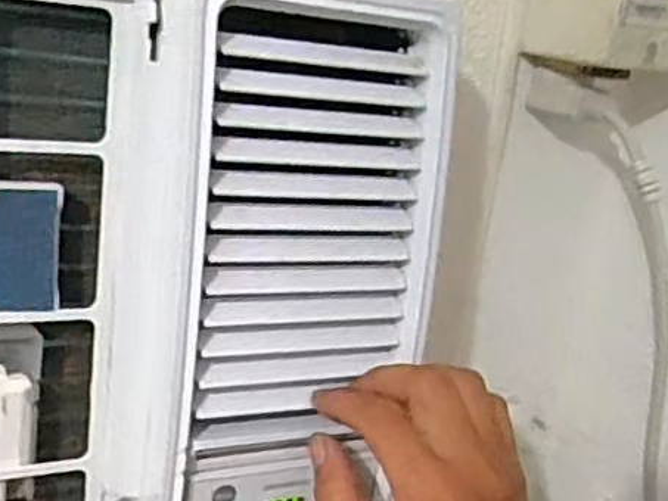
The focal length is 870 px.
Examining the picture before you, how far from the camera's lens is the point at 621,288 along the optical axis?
0.64 m

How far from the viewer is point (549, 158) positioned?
665mm

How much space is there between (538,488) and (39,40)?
52.5cm

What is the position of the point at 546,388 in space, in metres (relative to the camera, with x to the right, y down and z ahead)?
(0.165, 0.109, 0.690)

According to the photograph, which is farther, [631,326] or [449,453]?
[631,326]

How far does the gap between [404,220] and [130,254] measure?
13.8 centimetres

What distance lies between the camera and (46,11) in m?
0.36

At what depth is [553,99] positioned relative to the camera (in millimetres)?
564

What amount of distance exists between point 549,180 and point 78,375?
1.333ft

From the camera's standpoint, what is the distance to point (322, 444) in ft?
1.37

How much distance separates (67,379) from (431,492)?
173 millimetres

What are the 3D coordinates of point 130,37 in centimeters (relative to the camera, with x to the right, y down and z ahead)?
(-8.6, -9.0, 36.5)

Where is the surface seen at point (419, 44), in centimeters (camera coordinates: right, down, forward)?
(4.1, -10.0, 42.9)

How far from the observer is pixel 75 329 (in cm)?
39.1

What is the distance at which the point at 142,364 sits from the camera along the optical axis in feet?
1.32

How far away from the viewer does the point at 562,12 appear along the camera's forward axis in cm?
52.9

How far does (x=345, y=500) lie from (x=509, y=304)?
1.116ft

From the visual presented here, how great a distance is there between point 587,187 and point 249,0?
36.3 cm

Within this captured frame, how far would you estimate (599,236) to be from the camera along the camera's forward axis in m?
0.65
